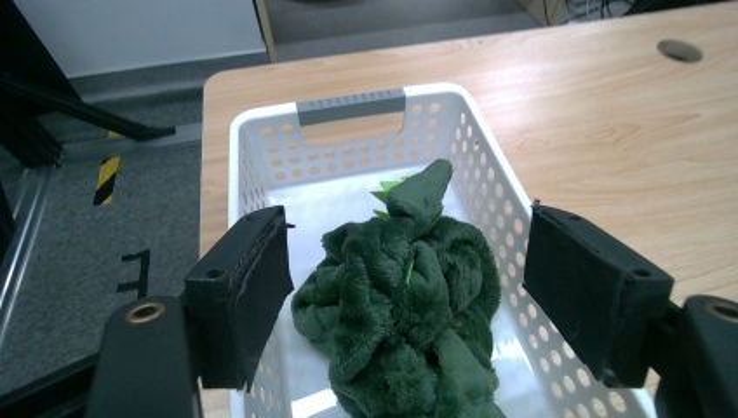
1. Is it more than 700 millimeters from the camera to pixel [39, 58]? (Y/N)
Y
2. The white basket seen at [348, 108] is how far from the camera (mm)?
276 millimeters
